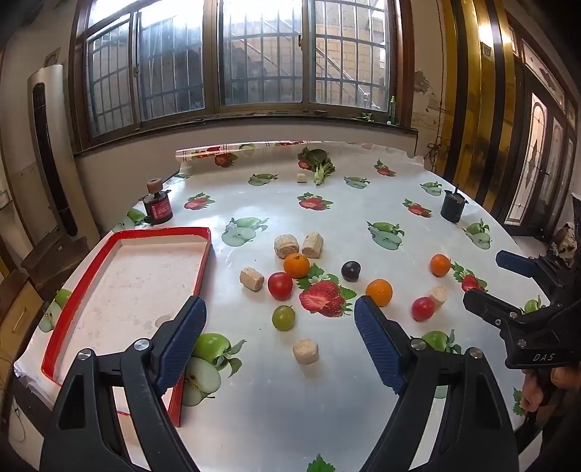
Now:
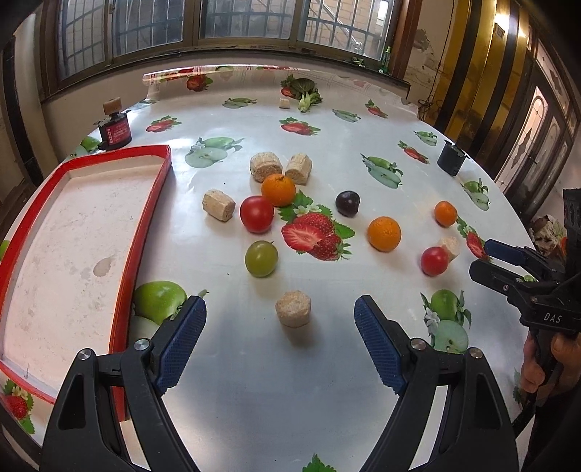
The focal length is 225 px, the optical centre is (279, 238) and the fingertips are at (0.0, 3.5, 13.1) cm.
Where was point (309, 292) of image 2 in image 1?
[318, 341]
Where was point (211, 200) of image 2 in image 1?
[246, 276]
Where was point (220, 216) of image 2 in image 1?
[253, 287]
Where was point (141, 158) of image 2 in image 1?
[185, 237]
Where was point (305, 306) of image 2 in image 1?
[313, 349]
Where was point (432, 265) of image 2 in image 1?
[421, 312]
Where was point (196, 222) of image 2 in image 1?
[235, 291]
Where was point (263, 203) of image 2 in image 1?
[284, 278]
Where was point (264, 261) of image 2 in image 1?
[286, 320]
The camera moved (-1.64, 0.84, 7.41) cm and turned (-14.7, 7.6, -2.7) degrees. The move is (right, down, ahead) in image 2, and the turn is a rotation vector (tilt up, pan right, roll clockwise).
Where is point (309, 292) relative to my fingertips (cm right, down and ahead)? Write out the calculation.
Match in image 1: (318, 341)
Lens distortion: too large to triangulate
Estimated depth ≈ 17.3 cm
Right of the camera ≈ 2.4 cm
Down from the camera ≈ 4.3 cm
Offset = (right, down, depth) - fingertips = (2.4, 4.3, 17.3) - (0.0, 3.5, 13.1) = (2.4, 0.8, 4.2) cm
Between the fingers? no
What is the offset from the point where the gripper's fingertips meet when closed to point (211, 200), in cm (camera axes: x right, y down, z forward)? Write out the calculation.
Match in image 1: (246, 276)
Lens distortion: too large to triangulate
Estimated depth ≈ 19.9 cm
Right of the camera ≈ -6.3 cm
Down from the camera ≈ -3.5 cm
Offset = (right, down, depth) - fingertips = (-6.3, -3.5, 19.9) - (0.0, 3.5, 13.1) = (-6.3, -7.0, 6.8) cm
Between the fingers? no
